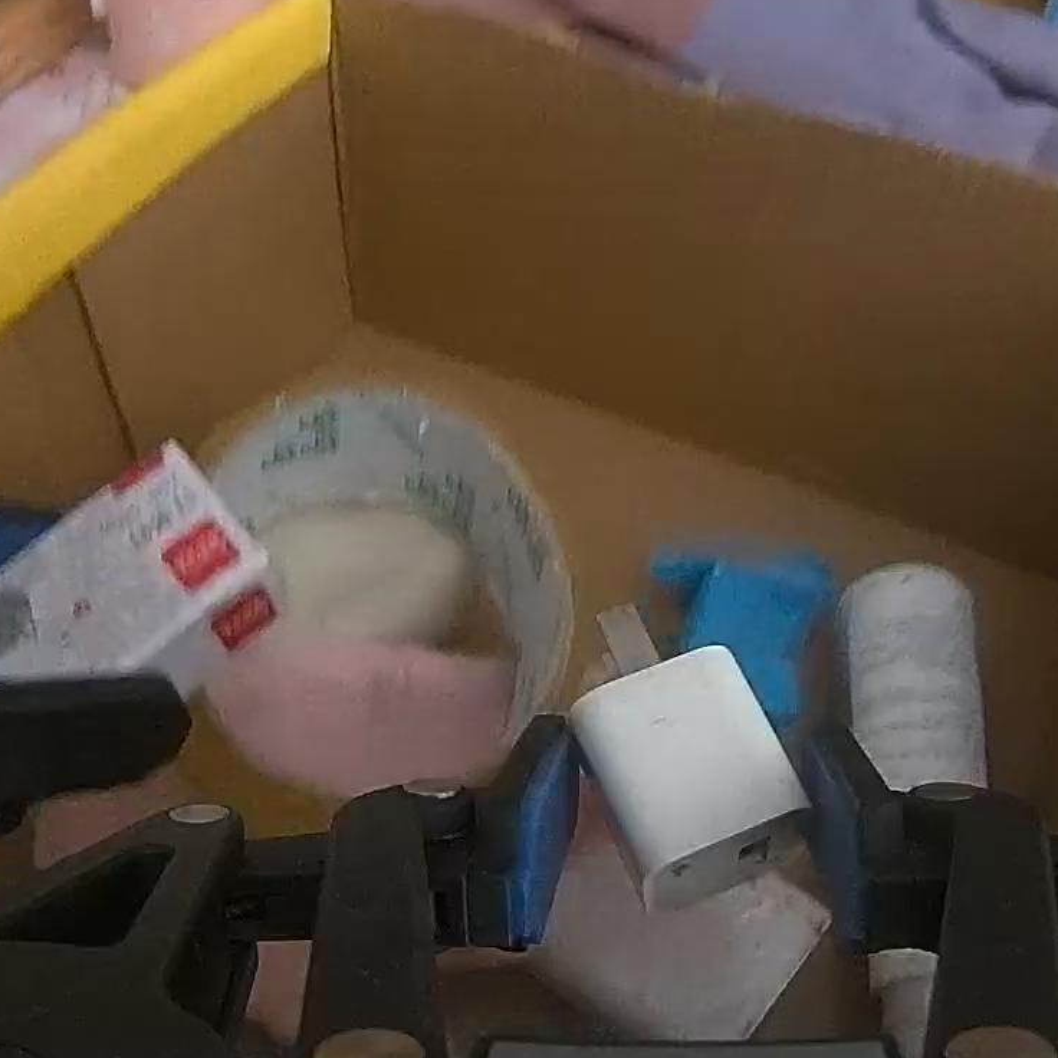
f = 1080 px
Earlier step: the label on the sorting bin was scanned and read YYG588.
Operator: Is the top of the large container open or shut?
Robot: Open
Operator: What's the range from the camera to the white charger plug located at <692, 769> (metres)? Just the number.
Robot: 0.125
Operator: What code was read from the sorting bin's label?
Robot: The sorting bin's label read YYG588.
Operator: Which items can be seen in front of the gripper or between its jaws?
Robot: White charger, tape roll, red-and-white carton, blue item, white cylindrical object
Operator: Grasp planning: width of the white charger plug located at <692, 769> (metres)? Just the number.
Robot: 0.022
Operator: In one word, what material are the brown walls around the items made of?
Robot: Cardboard
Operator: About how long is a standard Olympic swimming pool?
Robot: A standard Olympic swimming pool is 50 metres long.
